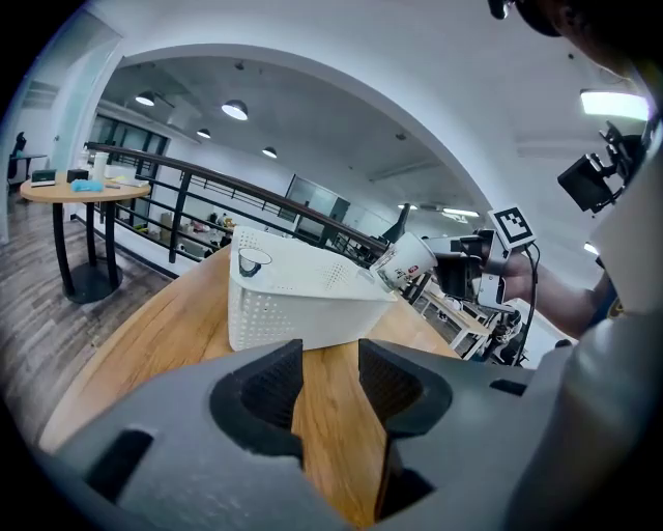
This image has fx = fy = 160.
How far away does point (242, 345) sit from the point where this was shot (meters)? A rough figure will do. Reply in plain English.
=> In this image, the depth of point (242, 345) is roughly 0.19 m.
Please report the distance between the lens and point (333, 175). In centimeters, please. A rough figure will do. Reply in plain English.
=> Point (333, 175) lies at roughly 564 cm from the camera.
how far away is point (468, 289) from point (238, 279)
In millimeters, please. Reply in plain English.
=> The actual distance between point (238, 279) and point (468, 289) is close to 326 mm.
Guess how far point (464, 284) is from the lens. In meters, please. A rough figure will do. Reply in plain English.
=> The camera is separated from point (464, 284) by 0.21 m.
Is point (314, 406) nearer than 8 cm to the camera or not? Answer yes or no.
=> No.
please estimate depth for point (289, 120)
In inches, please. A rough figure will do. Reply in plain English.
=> Point (289, 120) lies at roughly 137 in from the camera.
